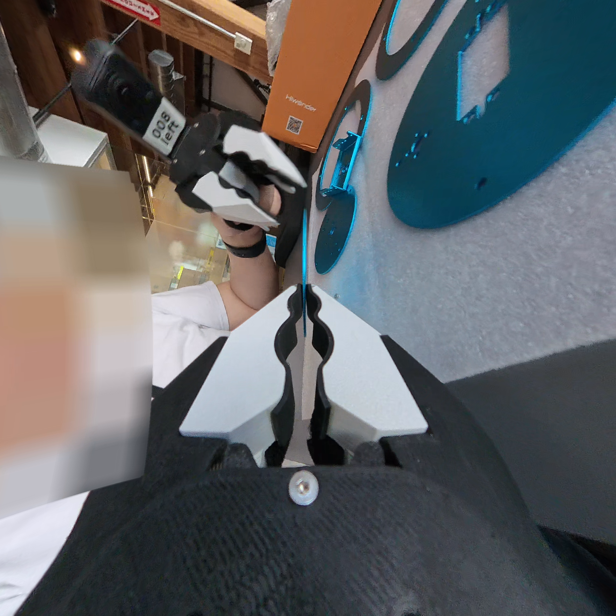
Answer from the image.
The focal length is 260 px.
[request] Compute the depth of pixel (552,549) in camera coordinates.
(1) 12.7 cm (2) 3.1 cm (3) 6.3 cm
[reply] (3)
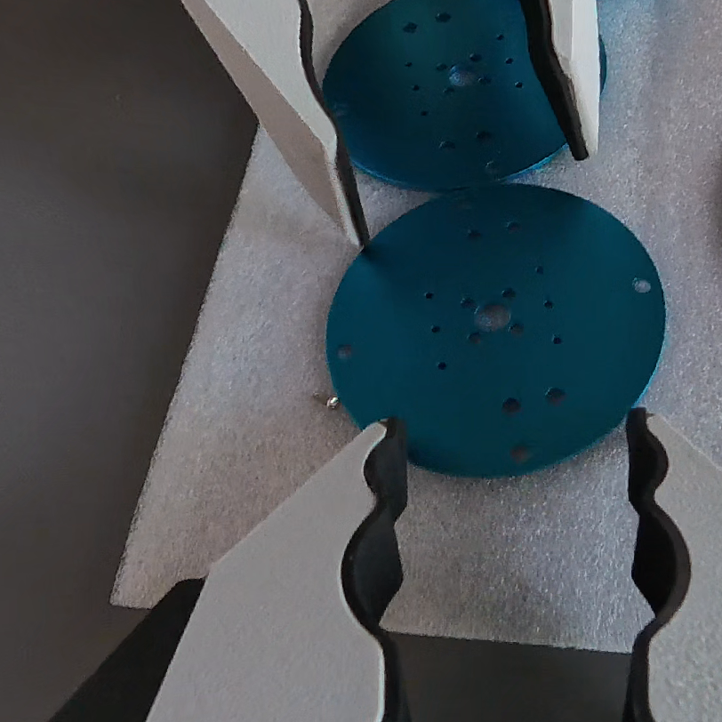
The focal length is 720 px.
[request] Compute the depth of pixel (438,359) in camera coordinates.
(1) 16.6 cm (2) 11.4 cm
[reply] (1)
